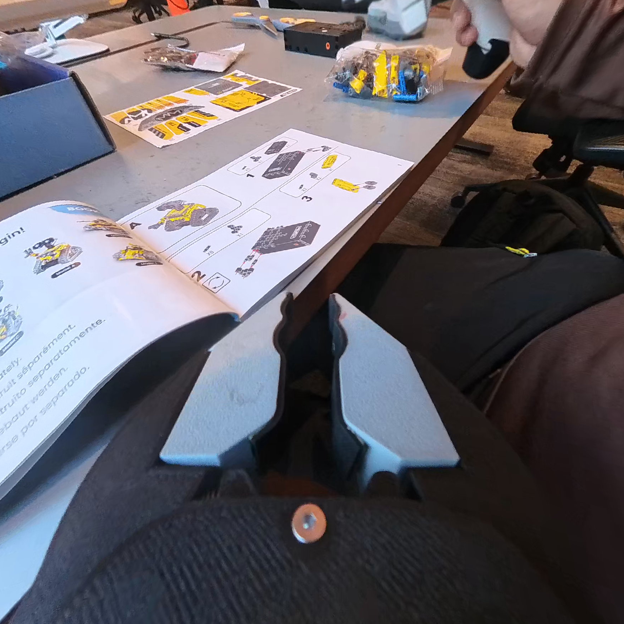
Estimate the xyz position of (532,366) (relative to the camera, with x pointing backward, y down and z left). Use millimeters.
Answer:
(-185, 36, -144)

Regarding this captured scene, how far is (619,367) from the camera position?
5.59 inches

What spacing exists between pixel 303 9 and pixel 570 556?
1.02 m

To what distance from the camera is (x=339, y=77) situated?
0.31 meters

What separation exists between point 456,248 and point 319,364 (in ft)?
0.71

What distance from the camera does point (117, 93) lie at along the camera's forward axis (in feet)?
1.24

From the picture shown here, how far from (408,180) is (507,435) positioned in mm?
193

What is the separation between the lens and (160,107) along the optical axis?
340mm

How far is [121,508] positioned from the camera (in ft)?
0.18

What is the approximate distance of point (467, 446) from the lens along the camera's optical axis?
0.07 m

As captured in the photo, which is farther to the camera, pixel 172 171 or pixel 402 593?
pixel 172 171

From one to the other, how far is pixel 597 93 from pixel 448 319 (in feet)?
0.82

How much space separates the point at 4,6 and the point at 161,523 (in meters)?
0.64

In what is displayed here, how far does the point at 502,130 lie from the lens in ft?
5.64

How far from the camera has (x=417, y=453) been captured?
0.06 metres

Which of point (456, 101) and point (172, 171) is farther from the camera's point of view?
point (456, 101)

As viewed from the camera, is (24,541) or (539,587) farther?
(24,541)

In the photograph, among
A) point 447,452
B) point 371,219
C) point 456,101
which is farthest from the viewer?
point 456,101

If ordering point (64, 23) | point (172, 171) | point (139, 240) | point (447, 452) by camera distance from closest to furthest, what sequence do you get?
point (447, 452) → point (139, 240) → point (172, 171) → point (64, 23)

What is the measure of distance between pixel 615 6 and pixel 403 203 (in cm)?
20.8

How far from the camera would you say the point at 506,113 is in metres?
1.86

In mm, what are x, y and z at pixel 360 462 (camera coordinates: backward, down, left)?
(-70, 38, -12)

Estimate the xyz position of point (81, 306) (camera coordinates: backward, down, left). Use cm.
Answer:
(-12.2, -0.2, 9.7)
